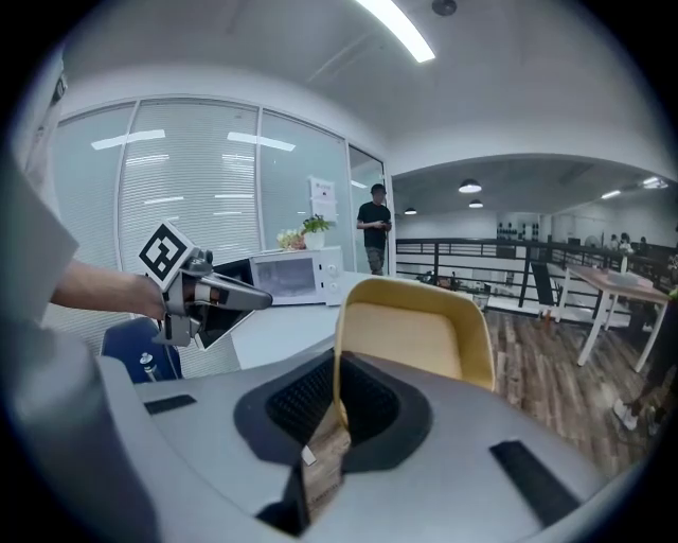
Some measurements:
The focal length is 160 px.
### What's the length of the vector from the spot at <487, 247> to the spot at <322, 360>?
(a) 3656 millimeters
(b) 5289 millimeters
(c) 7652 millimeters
(a) 3656 millimeters

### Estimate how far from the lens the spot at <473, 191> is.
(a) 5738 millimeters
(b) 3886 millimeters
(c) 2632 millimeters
(c) 2632 millimeters

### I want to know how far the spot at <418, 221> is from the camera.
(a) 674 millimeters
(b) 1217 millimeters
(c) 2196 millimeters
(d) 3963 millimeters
(d) 3963 millimeters

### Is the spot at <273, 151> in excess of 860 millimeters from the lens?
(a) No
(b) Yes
(b) Yes

